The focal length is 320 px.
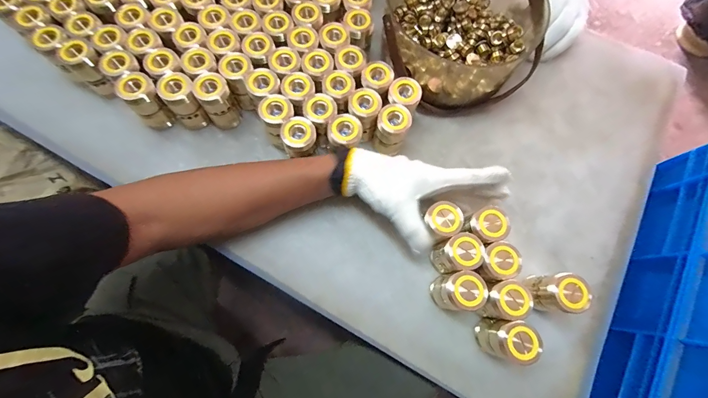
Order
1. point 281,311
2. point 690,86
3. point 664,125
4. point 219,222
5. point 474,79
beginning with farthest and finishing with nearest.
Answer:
point 690,86, point 281,311, point 664,125, point 474,79, point 219,222

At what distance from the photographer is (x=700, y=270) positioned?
37.3cm

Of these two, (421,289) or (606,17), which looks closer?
(421,289)

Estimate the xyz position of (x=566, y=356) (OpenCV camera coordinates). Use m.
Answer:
(0.258, 0.191, 0.396)

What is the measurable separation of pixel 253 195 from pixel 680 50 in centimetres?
219.2

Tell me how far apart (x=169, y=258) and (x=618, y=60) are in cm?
79.9

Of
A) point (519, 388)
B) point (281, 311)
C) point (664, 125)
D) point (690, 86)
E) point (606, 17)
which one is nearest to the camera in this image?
point (519, 388)

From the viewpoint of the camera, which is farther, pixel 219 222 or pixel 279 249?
pixel 279 249

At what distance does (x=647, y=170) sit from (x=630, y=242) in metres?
0.115

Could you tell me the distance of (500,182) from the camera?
37.3cm

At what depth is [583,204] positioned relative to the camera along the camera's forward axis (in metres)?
0.446

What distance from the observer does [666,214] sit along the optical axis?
46.3 centimetres

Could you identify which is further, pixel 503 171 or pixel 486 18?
pixel 486 18

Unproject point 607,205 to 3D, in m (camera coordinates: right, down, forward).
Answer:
(0.350, 0.009, 0.449)

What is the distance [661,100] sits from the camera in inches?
19.58

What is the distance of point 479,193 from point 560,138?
0.186 metres

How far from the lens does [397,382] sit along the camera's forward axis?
47.4 centimetres

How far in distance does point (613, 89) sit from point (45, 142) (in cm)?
83.7

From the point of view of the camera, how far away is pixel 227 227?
0.361 m

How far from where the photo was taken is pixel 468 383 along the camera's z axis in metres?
0.386

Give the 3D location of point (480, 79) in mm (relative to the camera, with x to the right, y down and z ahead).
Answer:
(172, -162, 440)

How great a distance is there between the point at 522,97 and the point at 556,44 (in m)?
0.103

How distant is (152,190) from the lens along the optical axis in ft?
1.062
